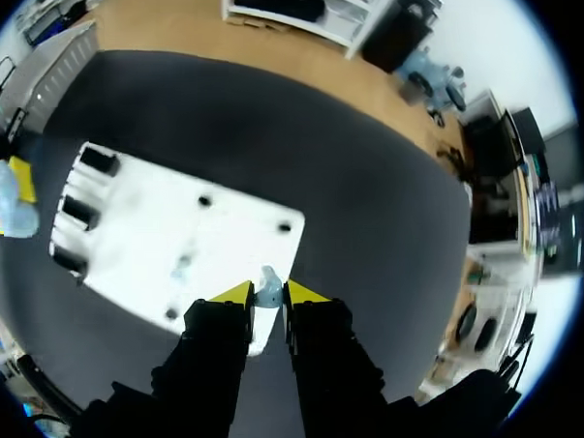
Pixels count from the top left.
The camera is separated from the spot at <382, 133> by 269 millimetres.
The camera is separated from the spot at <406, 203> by 265 millimetres.
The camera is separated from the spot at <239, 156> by 207 millimetres.
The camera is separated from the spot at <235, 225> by 194 millimetres.
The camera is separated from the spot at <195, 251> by 180 millimetres.
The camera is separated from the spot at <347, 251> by 230 millimetres.
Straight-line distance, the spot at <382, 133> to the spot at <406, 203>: 109 millimetres.
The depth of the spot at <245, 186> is 206 millimetres.
